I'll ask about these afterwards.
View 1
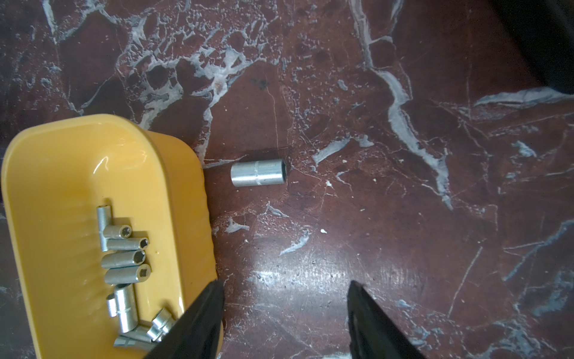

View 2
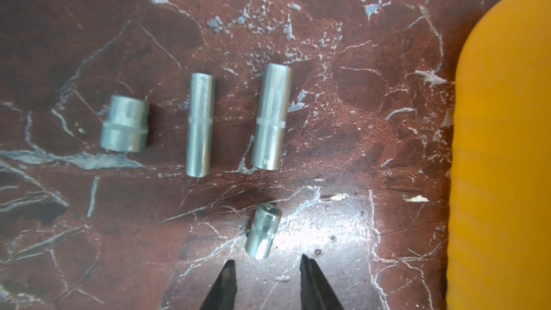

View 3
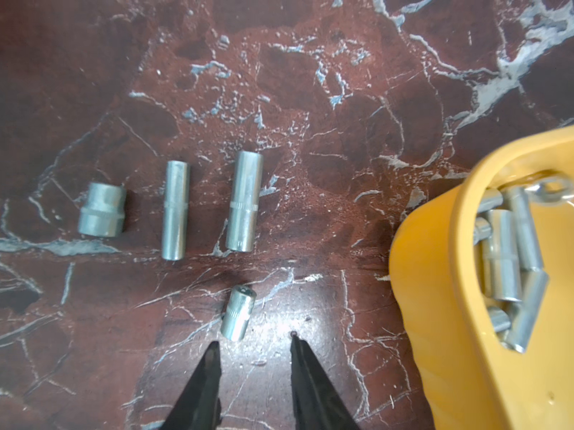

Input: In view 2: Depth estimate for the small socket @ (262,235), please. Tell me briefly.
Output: I'd say 11.7 cm.
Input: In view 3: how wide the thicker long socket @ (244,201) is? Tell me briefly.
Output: About 1.5 cm, judging by the image.
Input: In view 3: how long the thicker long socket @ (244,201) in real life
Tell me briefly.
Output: I make the thicker long socket @ (244,201) about 4.8 cm.
